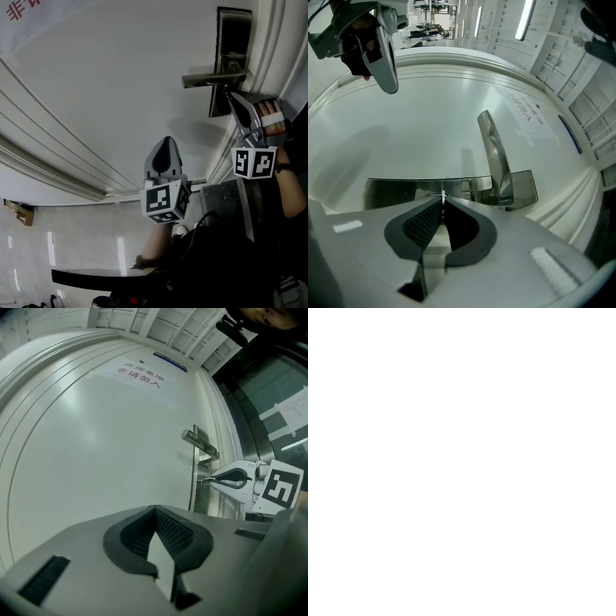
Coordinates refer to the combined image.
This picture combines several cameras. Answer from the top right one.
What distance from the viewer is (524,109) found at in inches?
12.58

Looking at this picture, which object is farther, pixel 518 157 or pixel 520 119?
pixel 520 119

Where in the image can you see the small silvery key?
(444, 196)

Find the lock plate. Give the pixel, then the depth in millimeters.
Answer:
(393, 192), 110 millimeters

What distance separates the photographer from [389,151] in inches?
5.55

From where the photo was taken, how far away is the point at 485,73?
0.458 metres

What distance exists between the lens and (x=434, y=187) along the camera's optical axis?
0.129m

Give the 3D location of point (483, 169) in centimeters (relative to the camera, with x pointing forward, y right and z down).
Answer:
(16.7, 4.1, 2.9)

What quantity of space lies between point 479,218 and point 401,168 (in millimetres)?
140

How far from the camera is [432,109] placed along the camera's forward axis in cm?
21.1

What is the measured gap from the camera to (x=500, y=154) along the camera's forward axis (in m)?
0.108

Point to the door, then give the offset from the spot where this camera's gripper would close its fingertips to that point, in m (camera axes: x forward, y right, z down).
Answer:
[423, 120], offset (0.085, -0.062, -0.128)

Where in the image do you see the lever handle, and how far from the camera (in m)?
(493,150), 0.112 m

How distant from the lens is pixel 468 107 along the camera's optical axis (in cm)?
24.1

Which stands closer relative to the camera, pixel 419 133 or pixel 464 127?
pixel 419 133

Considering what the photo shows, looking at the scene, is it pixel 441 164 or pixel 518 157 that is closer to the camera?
pixel 441 164

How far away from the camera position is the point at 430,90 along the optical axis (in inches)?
10.10

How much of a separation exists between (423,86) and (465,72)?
300 millimetres

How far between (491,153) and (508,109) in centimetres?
25.9

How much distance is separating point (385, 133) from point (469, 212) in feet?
0.709

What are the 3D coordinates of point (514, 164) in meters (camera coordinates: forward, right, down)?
(0.188, 0.113, 0.021)
